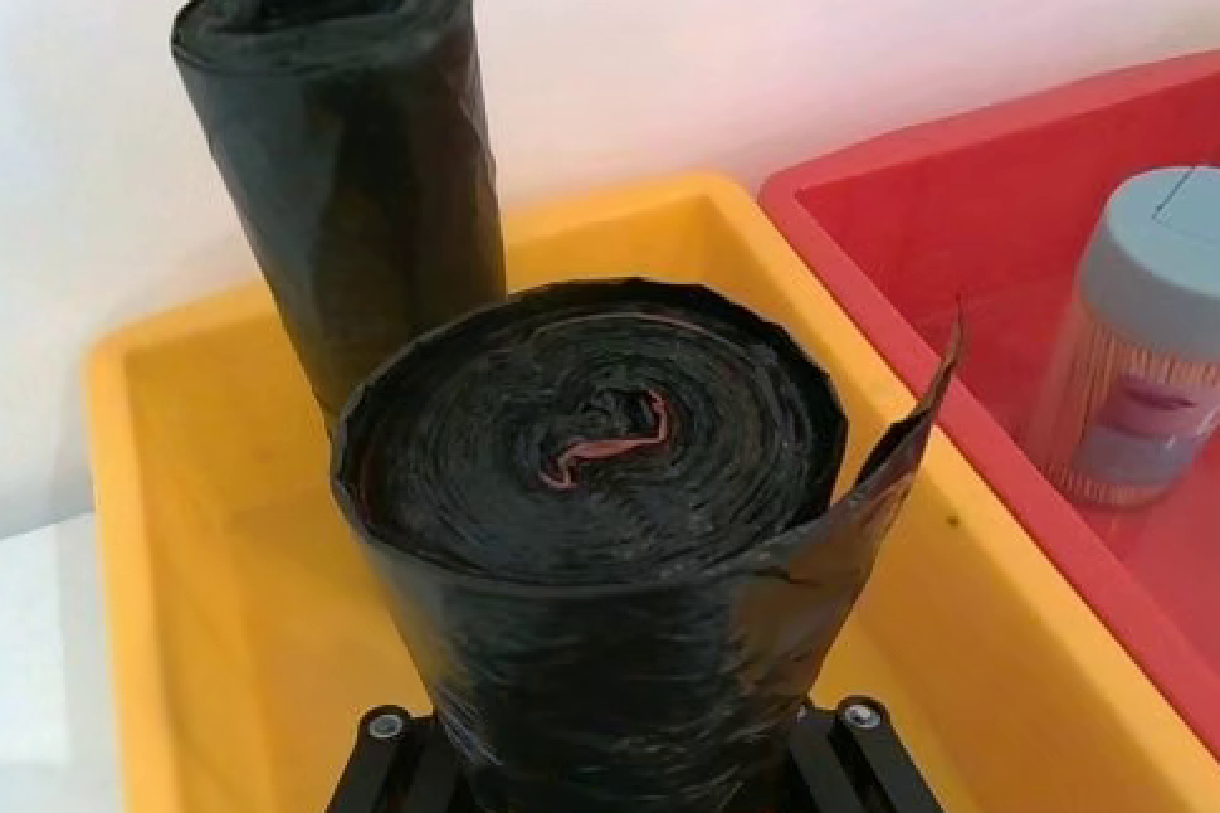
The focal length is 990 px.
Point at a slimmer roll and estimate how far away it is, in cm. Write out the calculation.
Pixel: (348, 149)
Edge pixels: (239, 215), (485, 111)
Size in pixels = √((485 − 239)² + (215 − 111)²) = 267 px
Real size ≈ 4.6 cm
Distance = focal length × real size / size in pixels = 990 × 4.6 / 267 = 17.1 cm
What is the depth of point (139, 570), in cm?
20.5
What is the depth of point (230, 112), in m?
0.152
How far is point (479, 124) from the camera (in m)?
0.171
